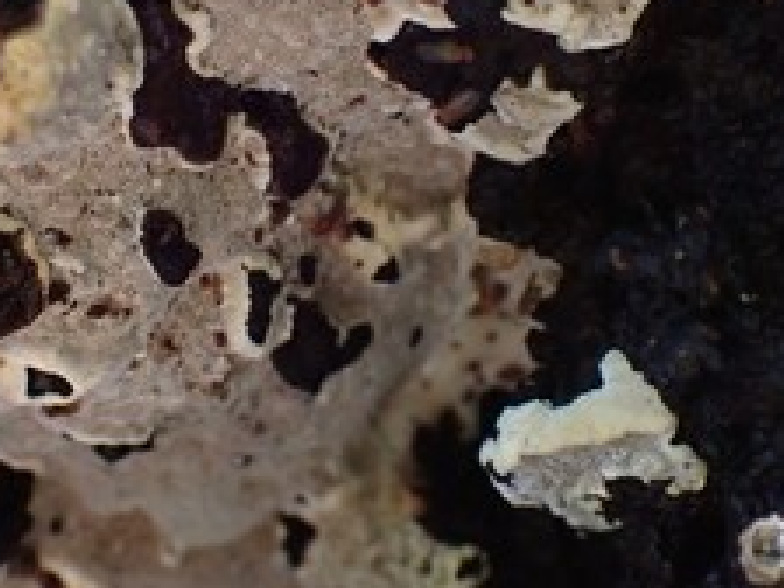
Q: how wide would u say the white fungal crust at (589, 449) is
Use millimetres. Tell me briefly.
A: The real width of the white fungal crust at (589, 449) is roughly 15 mm.
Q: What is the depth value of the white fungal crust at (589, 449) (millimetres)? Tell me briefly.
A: From the lens, the white fungal crust at (589, 449) is about 207 mm away.
